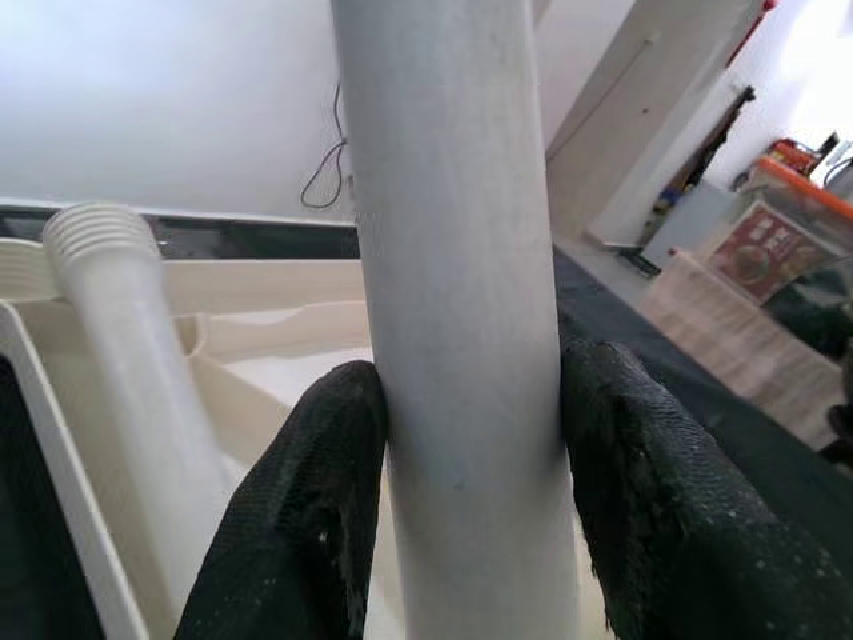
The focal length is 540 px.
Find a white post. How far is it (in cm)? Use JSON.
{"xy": [436, 72], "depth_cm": 7.9}
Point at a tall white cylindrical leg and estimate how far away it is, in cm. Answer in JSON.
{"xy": [101, 250], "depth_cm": 23.6}
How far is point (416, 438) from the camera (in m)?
0.09
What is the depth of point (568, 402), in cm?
8.8
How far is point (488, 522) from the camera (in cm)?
8.8
